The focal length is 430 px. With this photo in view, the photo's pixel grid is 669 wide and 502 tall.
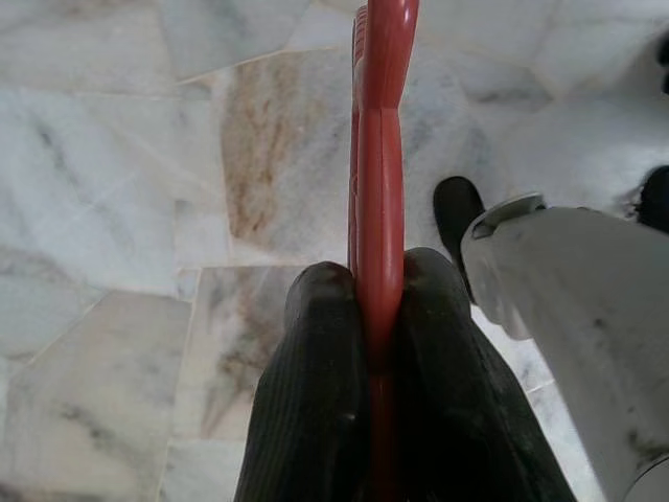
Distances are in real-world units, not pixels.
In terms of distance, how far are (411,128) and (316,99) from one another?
14.5cm

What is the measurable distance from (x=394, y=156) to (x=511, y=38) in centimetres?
60.7

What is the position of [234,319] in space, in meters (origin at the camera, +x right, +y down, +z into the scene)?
(-0.176, 0.113, 0.701)

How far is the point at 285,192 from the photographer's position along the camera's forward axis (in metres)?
0.647

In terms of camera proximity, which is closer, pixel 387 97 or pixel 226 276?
pixel 387 97

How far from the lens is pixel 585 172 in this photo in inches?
23.22

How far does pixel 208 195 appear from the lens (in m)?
0.666

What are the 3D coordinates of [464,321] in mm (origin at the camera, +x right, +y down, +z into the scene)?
(20, 11, 68)

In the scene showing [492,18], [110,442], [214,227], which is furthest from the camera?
[110,442]

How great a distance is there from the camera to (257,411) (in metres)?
0.060

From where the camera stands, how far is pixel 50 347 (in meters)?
0.755

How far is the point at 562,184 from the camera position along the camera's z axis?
59.6 cm

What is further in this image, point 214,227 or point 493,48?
point 214,227

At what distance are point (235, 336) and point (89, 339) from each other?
0.270 metres

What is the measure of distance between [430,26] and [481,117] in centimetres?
14.3

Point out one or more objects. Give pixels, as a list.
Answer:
- red hanger (378, 126)

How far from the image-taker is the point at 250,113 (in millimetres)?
633

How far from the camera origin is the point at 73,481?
32.00 inches
